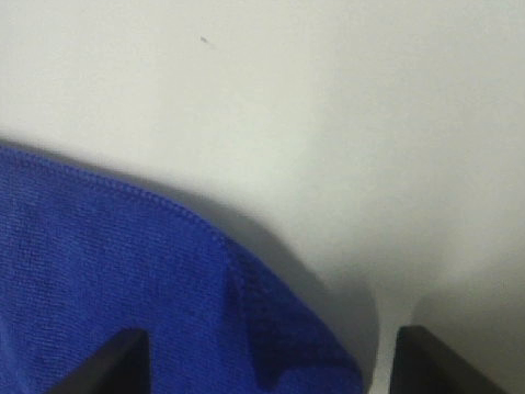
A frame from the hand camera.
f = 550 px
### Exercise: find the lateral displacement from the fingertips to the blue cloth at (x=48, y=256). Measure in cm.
left 7 centimeters

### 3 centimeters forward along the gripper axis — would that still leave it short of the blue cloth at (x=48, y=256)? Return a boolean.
true

